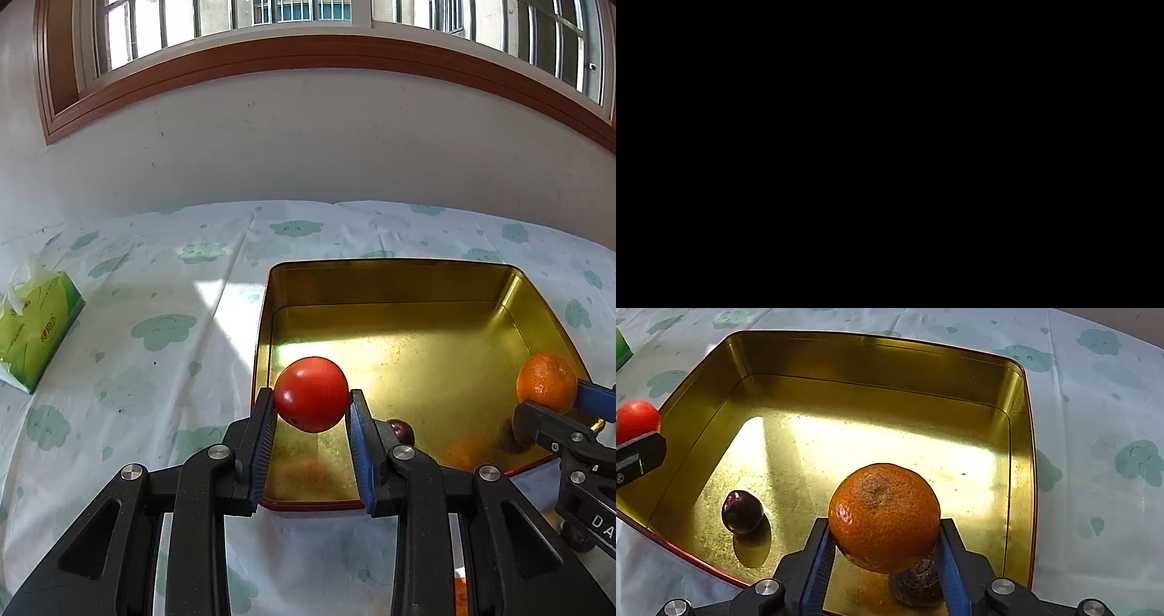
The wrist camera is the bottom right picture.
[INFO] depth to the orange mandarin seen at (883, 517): 4 inches.
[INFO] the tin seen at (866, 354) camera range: 9 inches.
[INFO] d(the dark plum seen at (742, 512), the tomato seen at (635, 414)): 3 inches.
